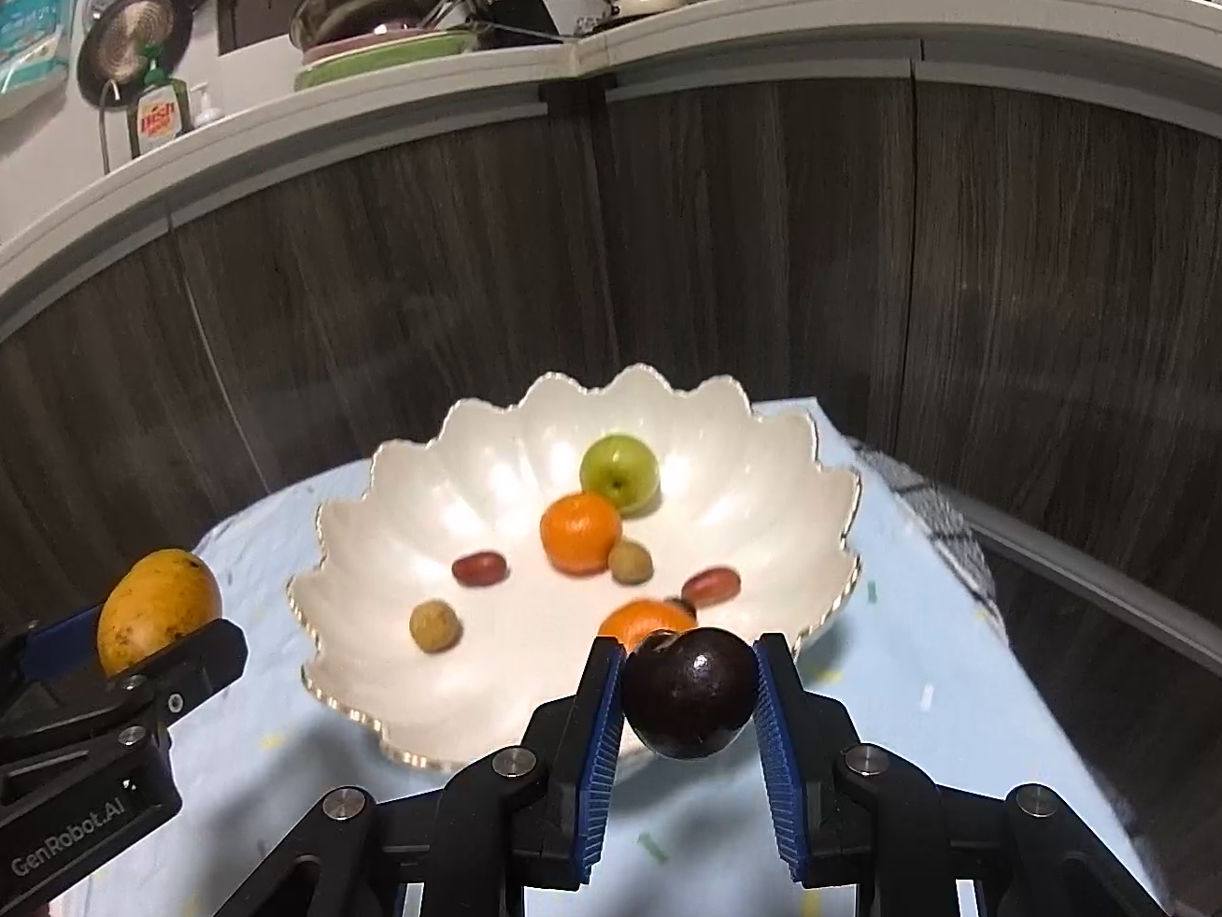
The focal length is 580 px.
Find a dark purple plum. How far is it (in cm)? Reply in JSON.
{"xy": [689, 690], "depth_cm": 10.2}
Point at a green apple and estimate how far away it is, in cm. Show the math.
Pixel: (618, 473)
Opposite edges: (588, 449), (659, 496)
Apparent size = sqrt((659 - 588)**2 + (496 - 449)**2) = 85 px
Physical size ~ 5.1 cm
Distance from the camera = focal length * physical size / apparent size = 580 * 5.1 / 85 = 34.8 cm
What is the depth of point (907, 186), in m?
0.328
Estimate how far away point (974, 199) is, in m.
0.298
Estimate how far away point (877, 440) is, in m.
0.462
